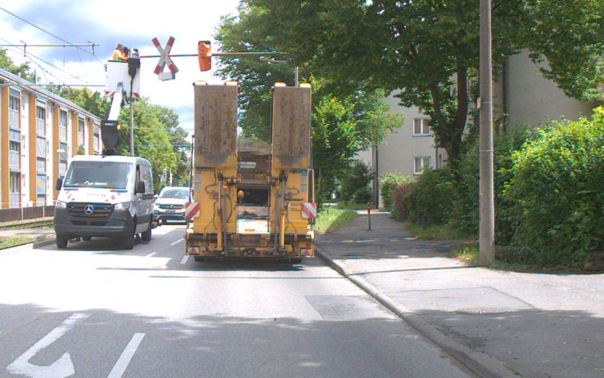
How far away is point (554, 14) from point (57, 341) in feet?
49.8

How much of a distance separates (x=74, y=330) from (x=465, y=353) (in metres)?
4.29

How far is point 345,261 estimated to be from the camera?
721 inches

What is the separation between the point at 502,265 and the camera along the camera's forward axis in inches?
644

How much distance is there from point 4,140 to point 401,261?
4546 centimetres

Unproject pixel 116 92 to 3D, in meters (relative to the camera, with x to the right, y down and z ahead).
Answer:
(-6.28, -3.11, 29.99)

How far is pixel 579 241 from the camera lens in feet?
52.6

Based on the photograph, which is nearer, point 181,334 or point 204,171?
point 181,334

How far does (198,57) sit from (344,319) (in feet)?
68.4

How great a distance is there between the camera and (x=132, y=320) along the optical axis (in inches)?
416

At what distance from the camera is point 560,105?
88.4ft

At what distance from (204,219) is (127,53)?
15484 mm

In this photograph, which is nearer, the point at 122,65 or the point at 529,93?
the point at 529,93

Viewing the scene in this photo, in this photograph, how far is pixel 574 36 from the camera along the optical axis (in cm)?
2271

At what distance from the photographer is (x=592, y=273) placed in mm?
15351

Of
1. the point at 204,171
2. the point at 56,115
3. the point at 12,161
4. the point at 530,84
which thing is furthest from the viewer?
the point at 56,115

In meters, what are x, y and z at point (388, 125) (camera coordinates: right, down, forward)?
(5.57, -3.88, 57.63)

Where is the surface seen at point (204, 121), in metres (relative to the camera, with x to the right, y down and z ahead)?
(-1.83, -1.21, 16.72)

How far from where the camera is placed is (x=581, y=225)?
51.5 ft

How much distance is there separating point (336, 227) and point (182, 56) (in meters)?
7.84

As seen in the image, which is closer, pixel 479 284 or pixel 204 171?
pixel 479 284

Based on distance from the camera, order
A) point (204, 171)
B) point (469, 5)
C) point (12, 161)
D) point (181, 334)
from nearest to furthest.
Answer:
point (181, 334) < point (204, 171) < point (469, 5) < point (12, 161)

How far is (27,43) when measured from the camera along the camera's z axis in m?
38.5
